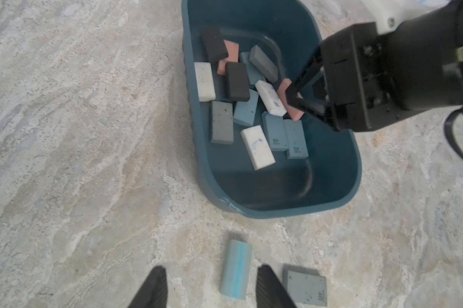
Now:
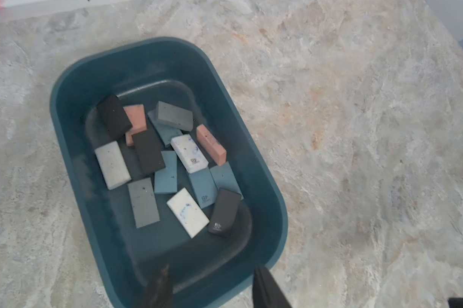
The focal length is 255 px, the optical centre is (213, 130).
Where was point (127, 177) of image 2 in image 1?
[213, 96]
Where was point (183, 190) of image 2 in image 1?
[258, 127]
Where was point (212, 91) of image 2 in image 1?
[308, 52]
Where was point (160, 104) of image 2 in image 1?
[256, 48]
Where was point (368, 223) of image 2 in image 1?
[411, 229]
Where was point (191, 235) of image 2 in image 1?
[257, 166]
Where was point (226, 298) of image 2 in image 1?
[300, 212]
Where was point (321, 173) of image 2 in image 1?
[376, 168]
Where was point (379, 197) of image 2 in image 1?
[423, 211]
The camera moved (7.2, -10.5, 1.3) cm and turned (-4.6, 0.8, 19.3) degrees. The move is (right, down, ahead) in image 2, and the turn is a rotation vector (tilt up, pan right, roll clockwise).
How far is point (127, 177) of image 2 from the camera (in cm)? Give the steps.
Same point in image 1: (213, 96)
Lens distortion: small
Corrected for the turn = (213, 96) rotated by (4.6, -0.8, -19.3) degrees = (195, 78)
Shift in y = 78 − 177 = -99 px
Pixels from centre = 78 − 130 = -52 px
Depth = (focal length × move down − pixels from centre × move ahead) / shift = (255 × (-10.5) − (-52) × 1.3) / (-99) = (-2677.5 − (-67.6)) / (-99) = -2609.9 / (-99) = 26.4 cm
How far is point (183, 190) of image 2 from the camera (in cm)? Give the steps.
Same point in image 1: (258, 127)
Lens distortion: small
Corrected for the turn = (258, 127) rotated by (4.6, -0.8, -19.3) degrees = (248, 93)
Shift in y = 93 − 190 = -97 px
Pixels from centre = 93 − 130 = -37 px
Depth = (focal length × move down − pixels from centre × move ahead) / shift = (255 × (-10.5) − (-37) × 1.3) / (-97) = (-2677.5 − (-48.1)) / (-97) = -2629.4 / (-97) = 27.1 cm
